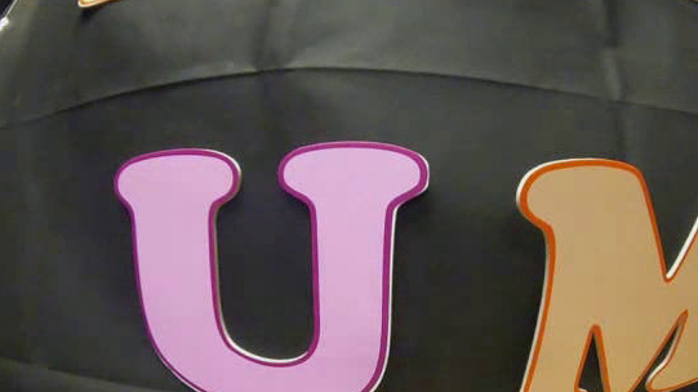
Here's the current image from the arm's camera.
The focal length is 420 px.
camera to point column 345, row 190 distance pls
Reply in plain English.

I'd say 12.8 inches.

between point column 183, row 337 and point column 507, row 258 which is further from camera
Reply in plain English.

Looks like point column 183, row 337.

How far is point column 548, row 94 from where the picture was taken? Reply in plain English.

Roughly 12.6 inches.

How far is point column 391, row 228 to point column 471, row 299? Reply in plain English.

roughly 3.8 inches

Where along the depth axis is point column 391, row 228, counting from the camera? Reply in plain English.

I'd estimate 12.6 inches.

What's the camera depth reading for point column 471, row 299? Reply in plain English.

Depth: 12.4 inches.

At what distance from the camera does point column 668, row 390 appear? Reply in plain English.

Approximately 11.5 inches.

